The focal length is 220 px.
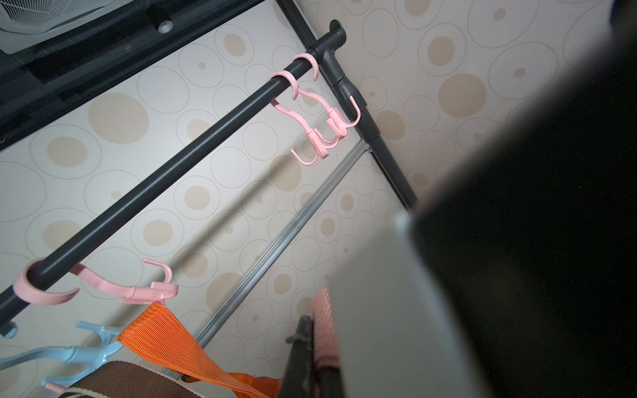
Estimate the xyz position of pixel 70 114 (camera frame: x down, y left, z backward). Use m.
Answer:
(-0.160, 0.496, -0.449)

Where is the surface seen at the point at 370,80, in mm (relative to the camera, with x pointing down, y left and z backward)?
(-333, -165, -672)

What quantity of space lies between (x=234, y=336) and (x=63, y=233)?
432mm

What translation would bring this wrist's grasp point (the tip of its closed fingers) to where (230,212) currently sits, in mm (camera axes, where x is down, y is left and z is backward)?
(-16, 230, -504)

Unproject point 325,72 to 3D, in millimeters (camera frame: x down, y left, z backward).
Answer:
(-162, -14, -305)

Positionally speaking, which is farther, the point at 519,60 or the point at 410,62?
the point at 410,62

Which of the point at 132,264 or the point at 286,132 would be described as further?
the point at 286,132

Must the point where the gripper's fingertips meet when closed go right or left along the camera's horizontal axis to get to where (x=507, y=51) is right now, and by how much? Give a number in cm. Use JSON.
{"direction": "right", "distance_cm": 37.3}

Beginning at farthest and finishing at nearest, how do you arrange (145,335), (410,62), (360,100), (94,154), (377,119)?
(377,119) > (410,62) > (94,154) > (360,100) > (145,335)

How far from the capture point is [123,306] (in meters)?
0.487

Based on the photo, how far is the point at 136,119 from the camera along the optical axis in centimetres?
50.2

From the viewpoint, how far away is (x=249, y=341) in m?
0.621

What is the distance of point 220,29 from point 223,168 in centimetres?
34.9

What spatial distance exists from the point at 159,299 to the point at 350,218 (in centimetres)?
64.0

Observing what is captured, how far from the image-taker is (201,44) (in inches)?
22.39

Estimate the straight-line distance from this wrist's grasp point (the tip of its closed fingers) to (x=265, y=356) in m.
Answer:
0.681

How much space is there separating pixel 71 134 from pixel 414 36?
765 mm

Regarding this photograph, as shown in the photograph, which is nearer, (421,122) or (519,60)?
(519,60)

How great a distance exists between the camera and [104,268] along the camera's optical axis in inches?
18.67

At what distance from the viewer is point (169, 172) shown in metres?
0.219

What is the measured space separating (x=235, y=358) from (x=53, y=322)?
0.386m

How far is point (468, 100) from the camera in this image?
1.753ft

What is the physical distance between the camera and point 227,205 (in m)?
0.597

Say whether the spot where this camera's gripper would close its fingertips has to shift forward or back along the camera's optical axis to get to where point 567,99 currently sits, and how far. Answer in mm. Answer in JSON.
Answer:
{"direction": "back", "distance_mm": 59}

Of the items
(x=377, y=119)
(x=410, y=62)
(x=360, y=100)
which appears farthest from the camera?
(x=377, y=119)

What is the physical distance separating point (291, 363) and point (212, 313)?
24.25 inches

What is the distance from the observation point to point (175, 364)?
0.213 meters
